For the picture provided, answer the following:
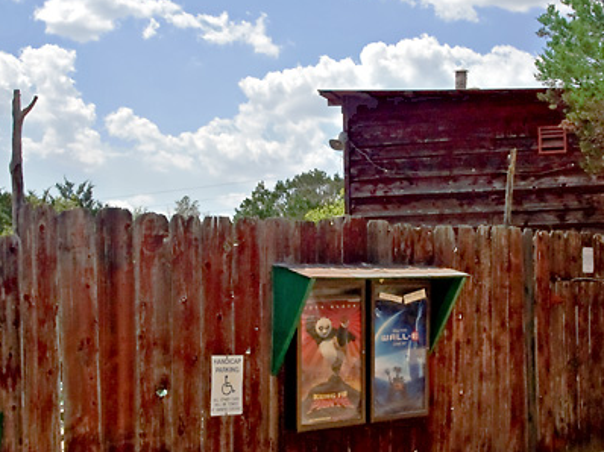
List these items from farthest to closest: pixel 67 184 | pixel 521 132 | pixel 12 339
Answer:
pixel 67 184, pixel 521 132, pixel 12 339

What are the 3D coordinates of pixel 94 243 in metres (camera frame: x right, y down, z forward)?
(-1.46, 0.12, 7.36)

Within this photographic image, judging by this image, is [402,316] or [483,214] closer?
[402,316]

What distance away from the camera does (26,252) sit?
7.00 m

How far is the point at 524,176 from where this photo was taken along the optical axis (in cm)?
1882

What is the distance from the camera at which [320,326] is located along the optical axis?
340 inches

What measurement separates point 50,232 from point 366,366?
3.23 metres

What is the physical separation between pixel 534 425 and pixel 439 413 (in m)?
2.02

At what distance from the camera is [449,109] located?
766 inches

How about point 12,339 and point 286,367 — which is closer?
point 12,339

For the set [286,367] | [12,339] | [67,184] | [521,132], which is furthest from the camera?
[67,184]

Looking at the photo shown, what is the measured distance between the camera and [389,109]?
1970cm

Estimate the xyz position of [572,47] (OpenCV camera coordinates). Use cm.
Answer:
(395, -260, 1504)

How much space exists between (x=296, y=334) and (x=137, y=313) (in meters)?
1.49

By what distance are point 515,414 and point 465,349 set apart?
1.35 m

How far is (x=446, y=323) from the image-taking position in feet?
34.3

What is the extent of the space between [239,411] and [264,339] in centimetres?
64

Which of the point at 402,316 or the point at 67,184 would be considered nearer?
the point at 402,316

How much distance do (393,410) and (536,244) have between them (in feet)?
11.4

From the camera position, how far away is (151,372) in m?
7.61

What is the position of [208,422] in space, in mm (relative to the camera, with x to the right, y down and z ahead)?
(-719, 1517, 7998)

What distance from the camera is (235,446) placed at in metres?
8.17

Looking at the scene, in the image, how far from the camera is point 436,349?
33.5ft
